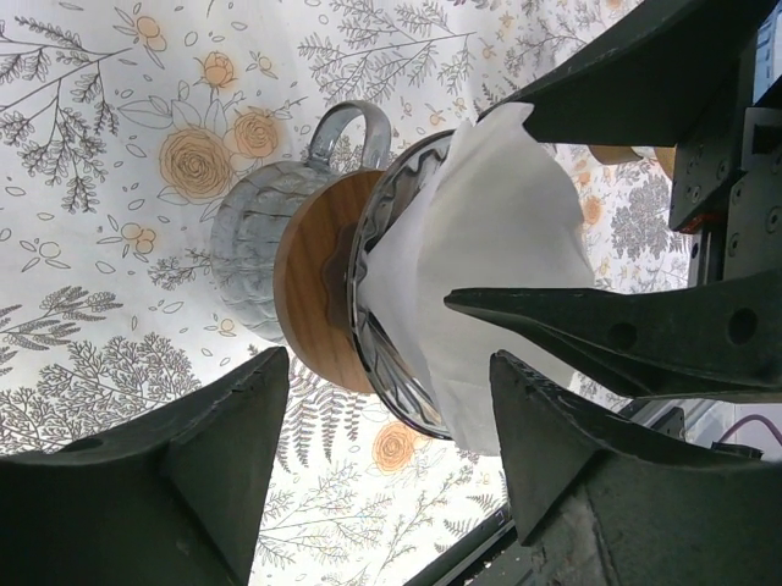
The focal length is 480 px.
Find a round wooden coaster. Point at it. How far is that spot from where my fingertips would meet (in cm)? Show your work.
Where the fingertips would meet: pixel (386, 359), depth ≈ 14.9 cm
Round wooden coaster: pixel (319, 228), depth ≈ 19.1 cm
Forward = object depth − fingertip depth = 19.1 − 14.9 = 4.2 cm
Right of the fingertips ≈ -2.7 cm
Down from the fingertips ≈ -4.7 cm
Straight-line distance = √(forward² + right² + down²) = √(4.2² + (-2.7)² + (-4.7)²) = 6.9 cm
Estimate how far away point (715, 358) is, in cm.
9.6
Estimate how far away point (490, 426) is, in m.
0.154
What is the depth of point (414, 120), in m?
0.357
